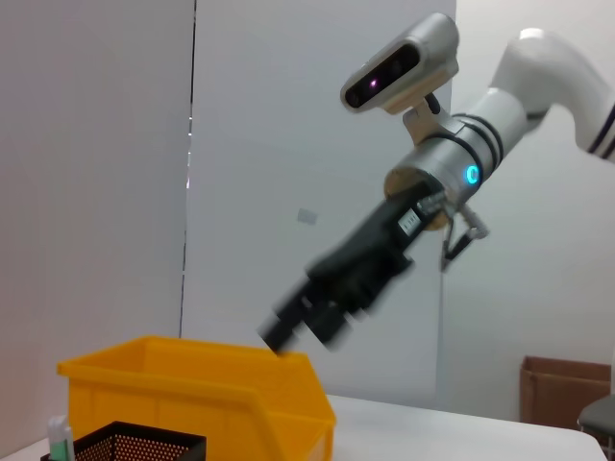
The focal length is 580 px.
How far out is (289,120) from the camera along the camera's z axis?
89.5 cm

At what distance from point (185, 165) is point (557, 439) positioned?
64.5cm

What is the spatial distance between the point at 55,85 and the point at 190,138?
302mm

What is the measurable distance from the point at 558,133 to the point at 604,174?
25.6cm

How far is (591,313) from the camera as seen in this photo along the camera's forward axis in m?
2.515

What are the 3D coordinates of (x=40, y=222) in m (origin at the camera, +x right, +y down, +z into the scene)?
(-0.279, -0.012, 0.634)

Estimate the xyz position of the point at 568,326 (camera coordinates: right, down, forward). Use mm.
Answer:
(1145, 399, 2533)

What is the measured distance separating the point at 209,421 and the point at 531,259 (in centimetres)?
238.2

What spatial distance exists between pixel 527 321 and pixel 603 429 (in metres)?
0.805

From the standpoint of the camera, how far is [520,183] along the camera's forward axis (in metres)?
2.605

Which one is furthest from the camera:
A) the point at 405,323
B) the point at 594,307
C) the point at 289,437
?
the point at 594,307

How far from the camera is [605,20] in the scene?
2.450m

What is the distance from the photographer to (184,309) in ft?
3.079

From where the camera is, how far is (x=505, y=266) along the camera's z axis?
2.615 meters

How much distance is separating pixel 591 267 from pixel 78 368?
2481mm

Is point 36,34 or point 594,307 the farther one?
point 594,307

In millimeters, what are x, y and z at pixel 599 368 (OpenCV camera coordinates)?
(1200, 546, 2382)

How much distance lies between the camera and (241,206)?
0.915 metres

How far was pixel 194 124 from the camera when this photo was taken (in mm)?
931

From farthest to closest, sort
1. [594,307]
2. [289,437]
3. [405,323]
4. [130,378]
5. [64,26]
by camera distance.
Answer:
[594,307] → [405,323] → [64,26] → [289,437] → [130,378]

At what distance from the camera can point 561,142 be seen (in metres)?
2.557

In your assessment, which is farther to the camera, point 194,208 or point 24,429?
point 194,208

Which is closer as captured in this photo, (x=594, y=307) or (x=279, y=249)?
(x=279, y=249)
